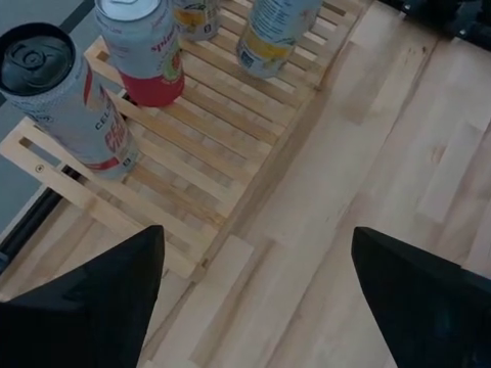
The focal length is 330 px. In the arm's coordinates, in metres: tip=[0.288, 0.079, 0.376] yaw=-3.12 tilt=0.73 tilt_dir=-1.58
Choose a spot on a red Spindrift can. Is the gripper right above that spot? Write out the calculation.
Red Spindrift can: pixel (141, 56)
Where the gripper would land: (234, 301)
Error right in the image ≈ -0.088 m
Error up in the image ≈ 0.190 m
Image right, in the arm's axes = (cos(yaw), sin(yaw)) = (cos(-3.12), sin(-3.12)) = (-1.000, -0.022)
Image up, in the arm's axes = (-sin(yaw), cos(yaw)) = (0.022, -1.000)
Move = error right × image right + error up × image up = -0.088 × (-1.000, -0.022) + 0.190 × (0.022, -1.000) = (0.092, -0.188) m
New position = tip + move = (0.288, 0.079) + (0.092, -0.188) = (0.380, -0.109) m
Distance to move = √(0.092² + (-0.188)²) = 0.209 m
Lined up (within 0.02 m)? 0.209 ≥ 0.02, so no
